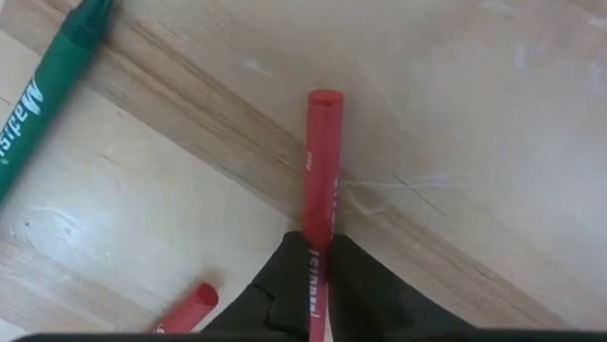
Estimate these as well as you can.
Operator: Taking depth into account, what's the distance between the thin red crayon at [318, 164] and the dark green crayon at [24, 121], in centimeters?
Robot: approximately 6.7 centimeters
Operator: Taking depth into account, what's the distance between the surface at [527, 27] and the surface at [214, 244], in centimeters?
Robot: approximately 8.8 centimeters
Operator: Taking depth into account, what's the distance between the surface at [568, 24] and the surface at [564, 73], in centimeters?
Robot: approximately 1.0 centimeters
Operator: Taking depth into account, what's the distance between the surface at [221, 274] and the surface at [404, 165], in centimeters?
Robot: approximately 5.8 centimeters
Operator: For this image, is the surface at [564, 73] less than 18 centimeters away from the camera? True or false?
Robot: true
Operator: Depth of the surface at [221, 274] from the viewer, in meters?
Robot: approximately 0.114 meters
